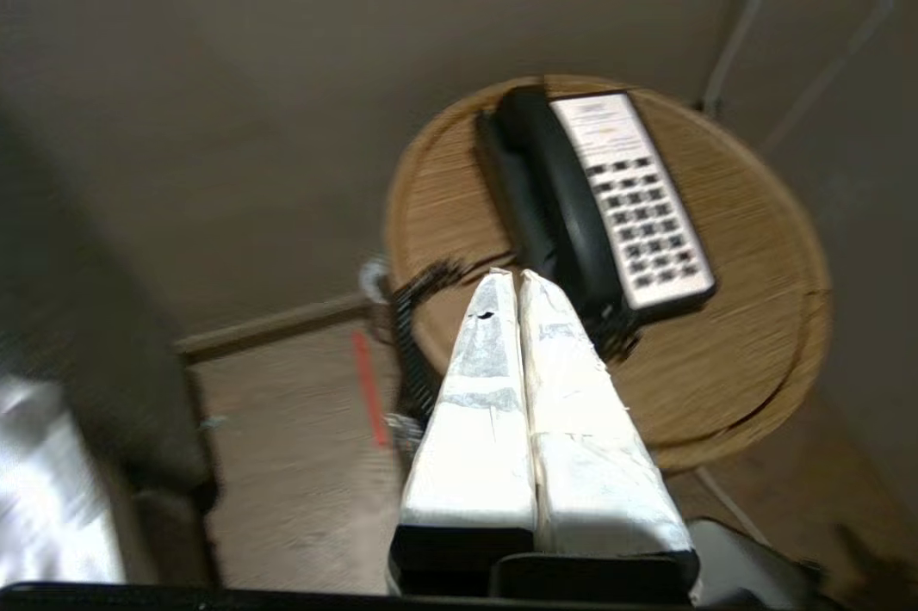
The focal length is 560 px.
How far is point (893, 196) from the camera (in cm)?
89.1
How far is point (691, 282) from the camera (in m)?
0.447
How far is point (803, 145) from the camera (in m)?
1.014
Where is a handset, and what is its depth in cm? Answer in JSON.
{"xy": [532, 130], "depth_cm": 44.4}
